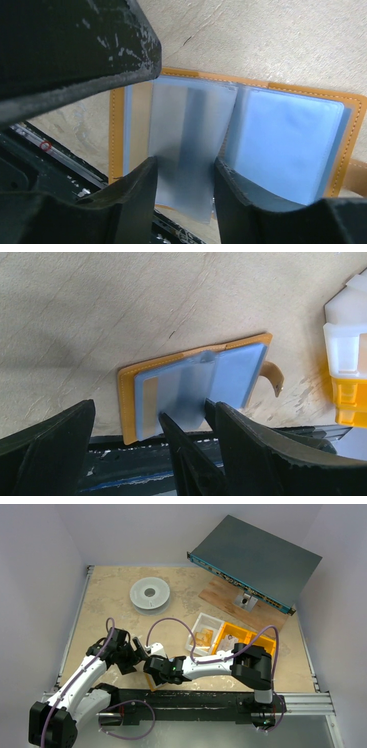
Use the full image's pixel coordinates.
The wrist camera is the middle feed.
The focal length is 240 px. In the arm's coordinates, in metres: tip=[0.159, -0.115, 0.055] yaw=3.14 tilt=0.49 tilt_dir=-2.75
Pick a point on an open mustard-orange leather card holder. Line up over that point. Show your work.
Open mustard-orange leather card holder: pixel (238, 373)
Spot straight below the gripper: (127, 362)
Gap right in the picture ≈ 0.111 m
Gap up in the picture ≈ -0.044 m
Picture right, in the arm's axes = (cos(yaw), sin(yaw)) = (cos(3.14), sin(3.14)) = (-1.000, 0.002)
Picture up, in the arm's axes = (-sin(yaw), cos(yaw)) = (-0.002, -1.000)
Move = gap right · picture right + gap up · picture up = 0.111 · (-1.000, 0.002) + (-0.044) · (-0.002, -1.000) = (-0.111, 0.044) m
Target = tip + move = (0.159, -0.115) + (-0.111, 0.044) = (0.048, -0.071) m
Distance to move = √((-0.111)² + 0.044²) = 0.119 m
Lined up before the move (within 0.02 m)? 0.119 ≥ 0.02, so no
